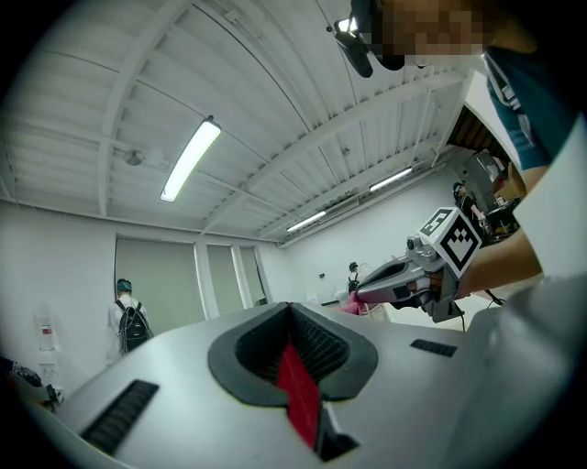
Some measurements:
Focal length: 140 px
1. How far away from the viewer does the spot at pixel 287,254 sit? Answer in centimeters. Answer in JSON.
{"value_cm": 495.8}
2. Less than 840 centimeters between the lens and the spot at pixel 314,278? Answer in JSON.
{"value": true}
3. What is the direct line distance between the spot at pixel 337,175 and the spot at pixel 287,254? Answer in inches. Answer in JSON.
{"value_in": 126.9}
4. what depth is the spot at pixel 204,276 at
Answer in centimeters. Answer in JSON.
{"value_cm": 238.9}
